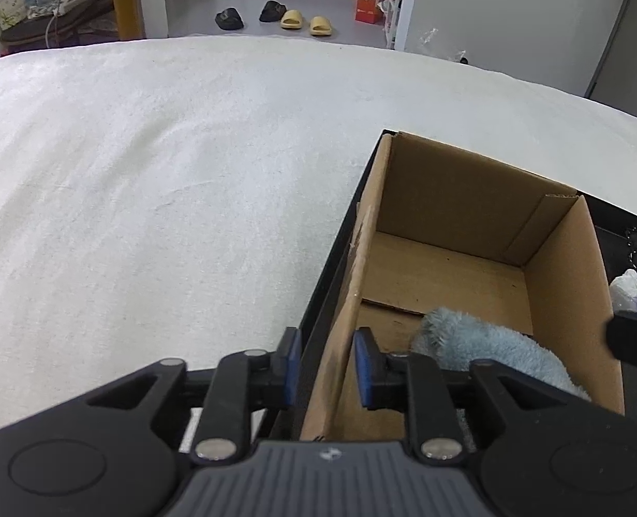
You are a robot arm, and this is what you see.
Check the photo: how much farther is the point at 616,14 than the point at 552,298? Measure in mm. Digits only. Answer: 728
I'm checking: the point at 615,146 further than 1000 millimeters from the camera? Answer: No
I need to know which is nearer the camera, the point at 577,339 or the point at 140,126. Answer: point at 577,339
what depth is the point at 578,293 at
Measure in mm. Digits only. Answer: 205
